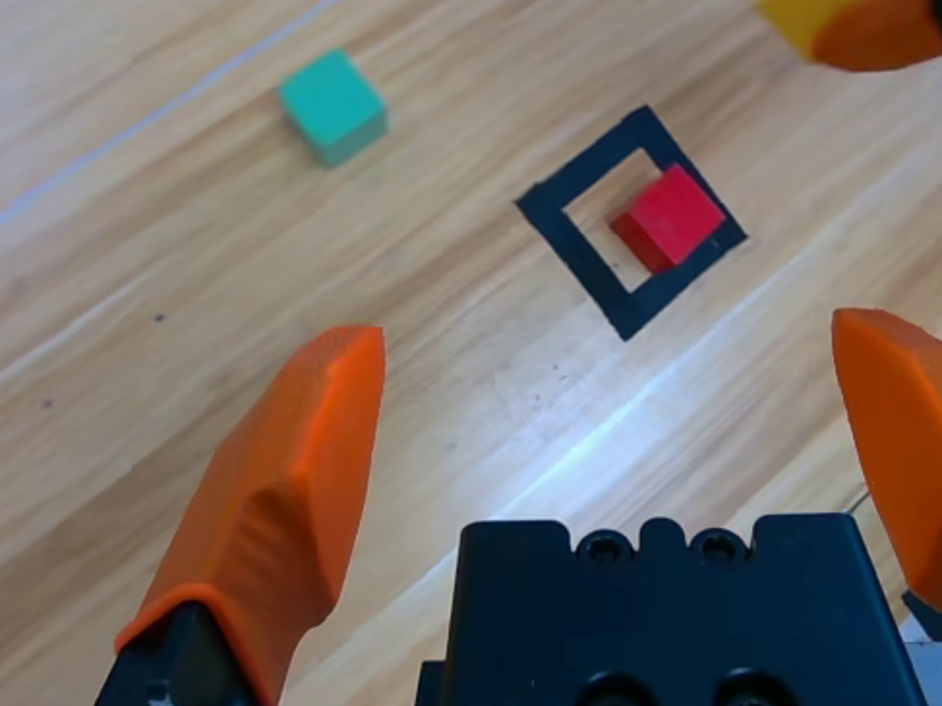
If this picture were rotated 90 degrees counterclockwise, which of the red cube at column 674, row 217 or the green cube at column 335, row 107 would be further left?
The green cube.
If this photo were flipped top-to-bottom, would the green cube at column 335, row 107 appear to the left or right of the red cube at column 674, row 217?
Left.
If a divider is placed between the green cube at column 335, row 107 and the red cube at column 674, row 217, on which side of it in the image does the red cube at column 674, row 217 end up, left or right?
Right.
